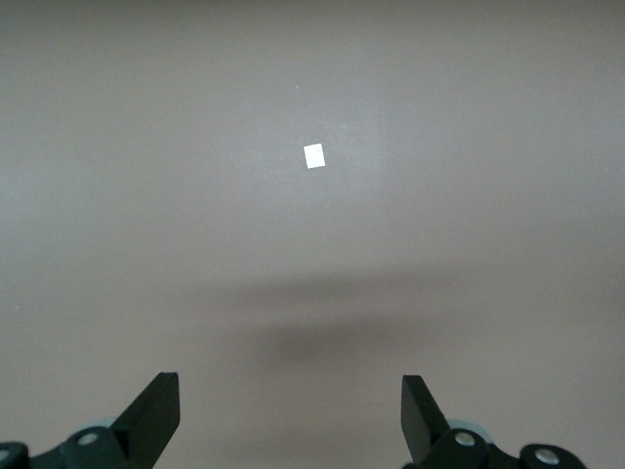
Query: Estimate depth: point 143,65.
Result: about 49 cm
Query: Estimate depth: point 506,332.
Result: about 51 cm
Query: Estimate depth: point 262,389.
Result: about 54 cm
